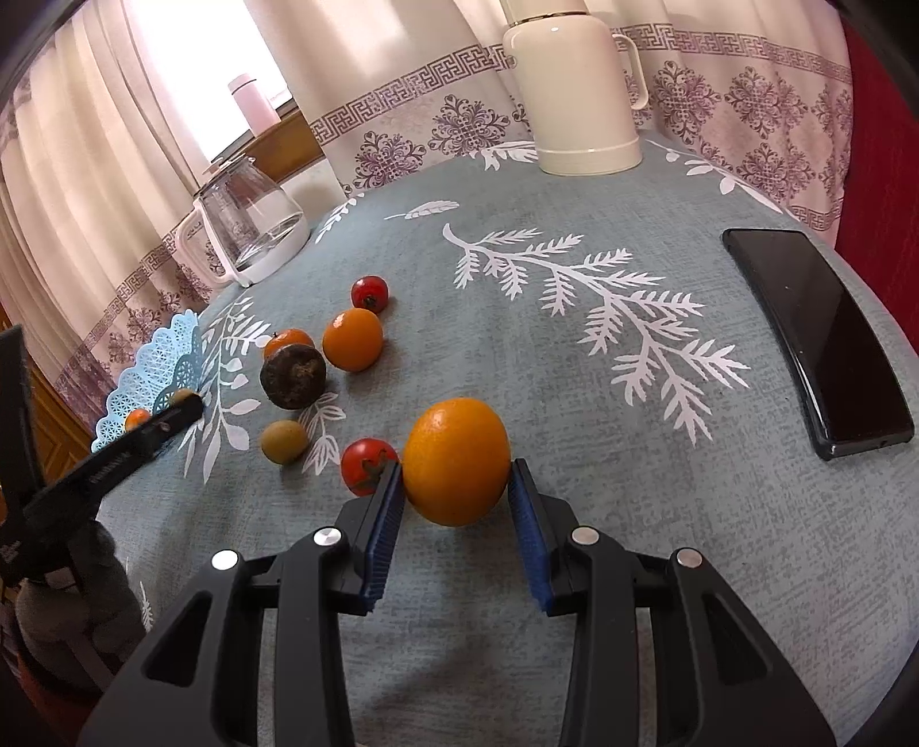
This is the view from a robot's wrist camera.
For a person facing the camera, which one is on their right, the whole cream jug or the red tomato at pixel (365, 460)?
The red tomato
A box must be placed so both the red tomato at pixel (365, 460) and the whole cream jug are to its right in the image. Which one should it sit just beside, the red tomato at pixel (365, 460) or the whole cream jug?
The red tomato
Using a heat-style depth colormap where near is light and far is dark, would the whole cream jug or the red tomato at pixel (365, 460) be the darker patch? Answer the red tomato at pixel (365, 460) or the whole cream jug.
The whole cream jug
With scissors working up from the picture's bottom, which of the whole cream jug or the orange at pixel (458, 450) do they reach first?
The orange
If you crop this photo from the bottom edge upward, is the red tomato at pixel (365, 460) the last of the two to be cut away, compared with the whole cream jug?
No
